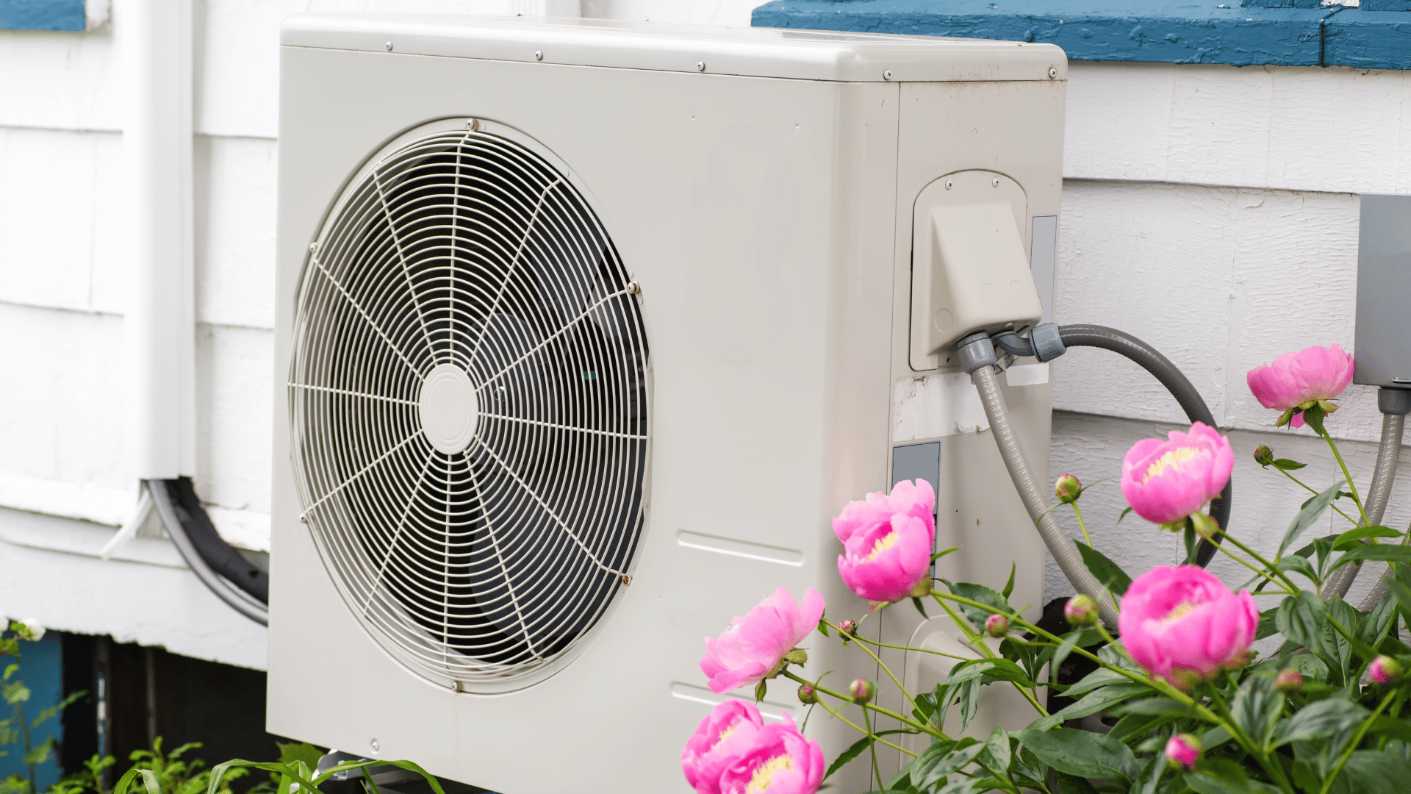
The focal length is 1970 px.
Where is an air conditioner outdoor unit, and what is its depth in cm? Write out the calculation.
Location: (630, 366)
Edge pixels: (268, 711), (1030, 44)
Span in pixels = sqrt((1030 - 268)**2 + (711 - 44)**2) = 1013 px
True span ~ 90.0 cm
Distance = focal length * true span / span in pixels = 1970 * 90.0 / 1013 = 175.0 cm
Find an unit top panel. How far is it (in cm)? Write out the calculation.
Location: (677, 48)
Edge pixels: (282, 31), (1067, 65)
Span in pixels = sqrt((1067 - 282)**2 + (65 - 31)**2) = 786 px
True span ~ 68.2 cm
Distance = focal length * true span / span in pixels = 1970 * 68.2 / 786 = 170.9 cm
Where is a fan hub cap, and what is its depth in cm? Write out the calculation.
Location: (449, 409)
Edge pixels: (446, 365), (450, 453)
Span in pixels = sqrt((450 - 446)**2 + (453 - 365)**2) = 88 px
True span ~ 8.1 cm
Distance = focal length * true span / span in pixels = 1970 * 8.1 / 88 = 181.3 cm
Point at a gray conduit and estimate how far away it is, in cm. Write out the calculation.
Location: (1036, 496)
Edge pixels: (974, 372), (1110, 626)
Span in pixels = sqrt((1110 - 974)**2 + (626 - 372)**2) = 288 px
True span ~ 24.9 cm
Distance = focal length * true span / span in pixels = 1970 * 24.9 / 288 = 170.3 cm
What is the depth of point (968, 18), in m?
2.051
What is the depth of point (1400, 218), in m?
1.846
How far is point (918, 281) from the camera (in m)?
1.682
